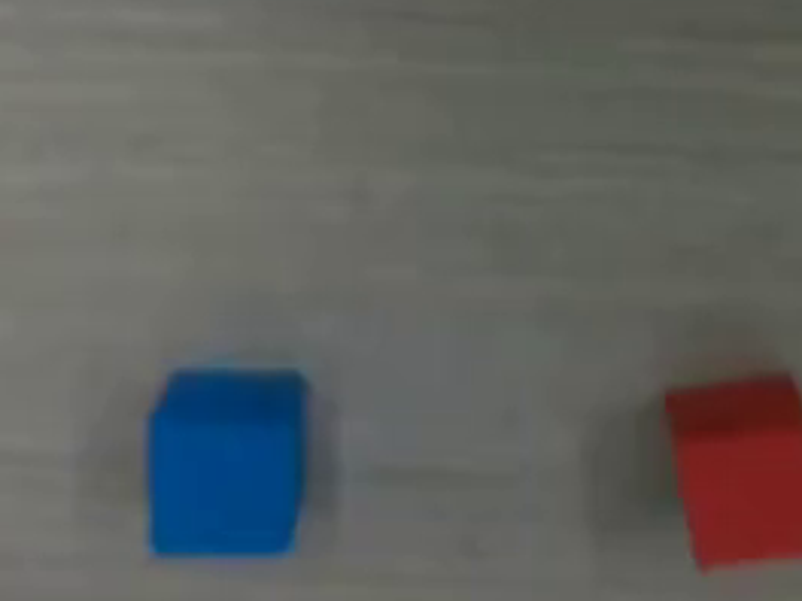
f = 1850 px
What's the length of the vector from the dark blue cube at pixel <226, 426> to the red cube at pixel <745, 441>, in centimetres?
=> roughly 9.2 centimetres
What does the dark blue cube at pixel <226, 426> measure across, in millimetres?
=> roughly 26 millimetres
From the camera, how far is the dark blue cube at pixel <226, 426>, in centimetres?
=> roughly 32.8 centimetres
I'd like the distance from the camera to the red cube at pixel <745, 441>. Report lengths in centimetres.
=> roughly 33.0 centimetres
